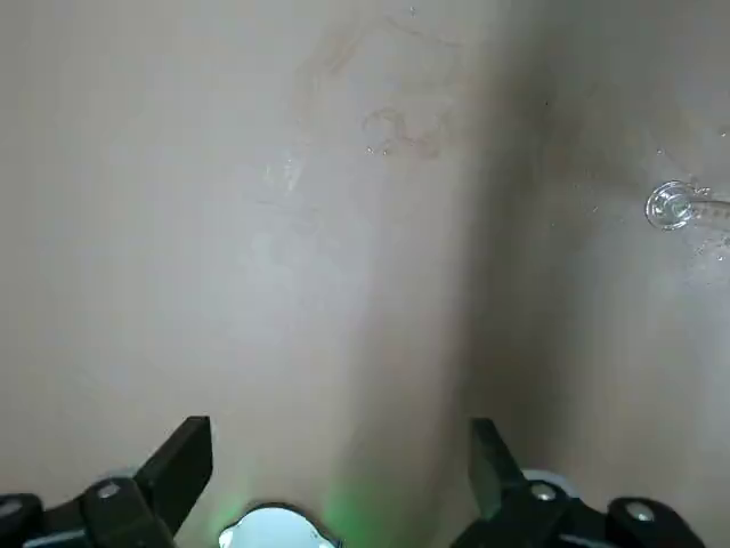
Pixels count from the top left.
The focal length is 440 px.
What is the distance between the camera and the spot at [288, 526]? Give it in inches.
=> Approx. 27.1 inches
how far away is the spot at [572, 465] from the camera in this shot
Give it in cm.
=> Approx. 65.6 centimeters
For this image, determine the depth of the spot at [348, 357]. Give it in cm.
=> Approx. 62.8 centimeters
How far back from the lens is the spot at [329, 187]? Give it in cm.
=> Approx. 56.3 centimeters
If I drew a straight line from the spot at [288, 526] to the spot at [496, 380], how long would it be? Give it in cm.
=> Approx. 39.7 centimeters
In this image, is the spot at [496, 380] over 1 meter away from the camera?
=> No
